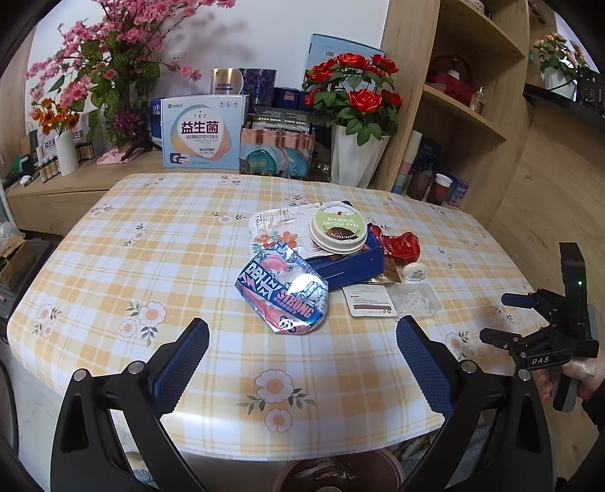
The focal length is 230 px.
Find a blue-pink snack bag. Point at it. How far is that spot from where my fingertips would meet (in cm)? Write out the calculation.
Where the fingertips would meet: at (300, 312), depth ≈ 13.1 cm
Blue-pink snack bag: at (286, 293), depth ≈ 27.6 cm
Forward = object depth − fingertip depth = 27.6 − 13.1 = 14.5 cm
Right of the fingertips ≈ -1.7 cm
Down from the fingertips ≈ 1.5 cm
Total distance = √(forward² + right² + down²) = √(14.5² + (-1.7)² + 1.5²) = 14.7 cm
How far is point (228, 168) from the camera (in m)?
0.67
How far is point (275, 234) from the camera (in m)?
0.36
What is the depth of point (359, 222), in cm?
33.4
